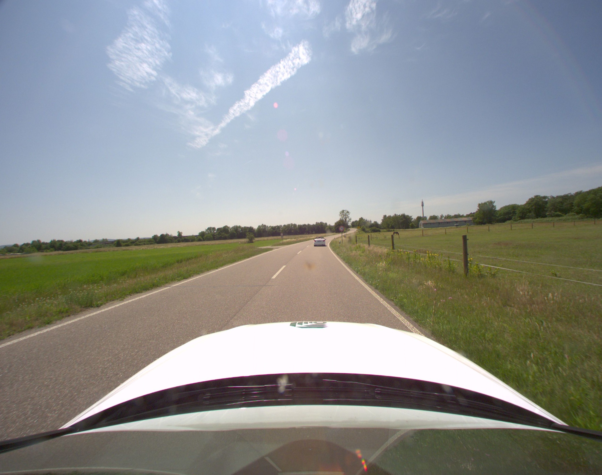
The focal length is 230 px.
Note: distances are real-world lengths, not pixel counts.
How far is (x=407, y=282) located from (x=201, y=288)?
6228mm

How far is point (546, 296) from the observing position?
4.73 meters

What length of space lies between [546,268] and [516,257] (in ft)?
13.5

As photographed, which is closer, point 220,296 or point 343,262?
point 220,296

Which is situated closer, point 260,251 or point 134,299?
point 134,299

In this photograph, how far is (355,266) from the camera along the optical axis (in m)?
10.4

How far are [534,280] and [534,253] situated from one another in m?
9.48

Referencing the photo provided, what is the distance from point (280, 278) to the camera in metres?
8.45

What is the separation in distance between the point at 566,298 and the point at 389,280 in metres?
3.61

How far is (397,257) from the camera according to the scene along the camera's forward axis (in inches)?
482

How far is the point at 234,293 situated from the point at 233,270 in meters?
4.77

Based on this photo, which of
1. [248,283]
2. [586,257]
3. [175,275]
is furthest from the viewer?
[586,257]

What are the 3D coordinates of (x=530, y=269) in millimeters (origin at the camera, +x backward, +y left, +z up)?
(-8576, -8563, -1237)

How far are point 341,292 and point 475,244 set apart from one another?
862 inches

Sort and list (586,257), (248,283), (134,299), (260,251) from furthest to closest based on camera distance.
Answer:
(260,251) → (586,257) → (248,283) → (134,299)

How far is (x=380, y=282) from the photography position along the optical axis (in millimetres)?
6651

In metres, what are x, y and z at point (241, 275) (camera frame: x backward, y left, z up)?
(-9.21, 2.60, -1.61)

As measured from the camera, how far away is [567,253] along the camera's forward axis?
1292 cm

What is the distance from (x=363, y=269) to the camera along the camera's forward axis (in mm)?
9173

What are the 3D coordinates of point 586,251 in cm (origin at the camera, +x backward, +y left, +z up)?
(-1334, -1663, -89)

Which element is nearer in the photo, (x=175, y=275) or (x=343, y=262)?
(x=175, y=275)

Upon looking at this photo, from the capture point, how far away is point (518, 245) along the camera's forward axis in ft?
58.2

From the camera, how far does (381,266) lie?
8.63 meters
